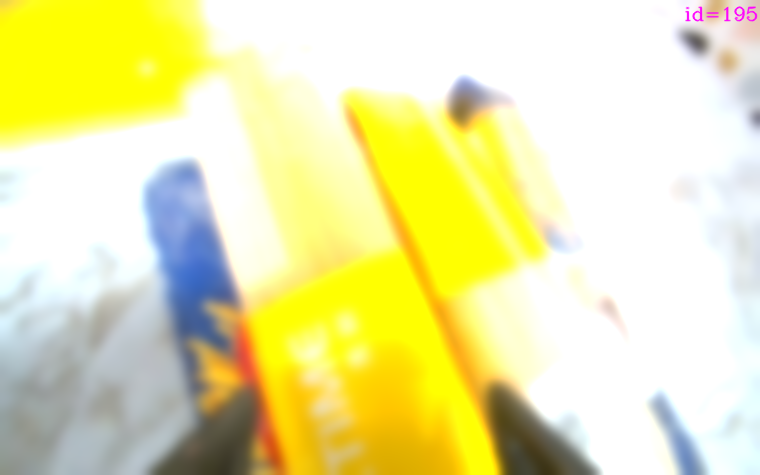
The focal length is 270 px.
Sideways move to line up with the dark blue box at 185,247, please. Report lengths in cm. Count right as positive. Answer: -9.7
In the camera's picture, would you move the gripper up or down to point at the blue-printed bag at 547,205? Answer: up
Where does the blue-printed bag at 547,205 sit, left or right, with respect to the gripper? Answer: right
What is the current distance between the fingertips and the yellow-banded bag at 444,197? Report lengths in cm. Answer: 10.6
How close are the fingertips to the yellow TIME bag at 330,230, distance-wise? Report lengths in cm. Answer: 7.0
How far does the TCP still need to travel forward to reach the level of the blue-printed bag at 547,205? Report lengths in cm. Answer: 10.2
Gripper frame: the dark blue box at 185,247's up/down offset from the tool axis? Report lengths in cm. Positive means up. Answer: +2.6
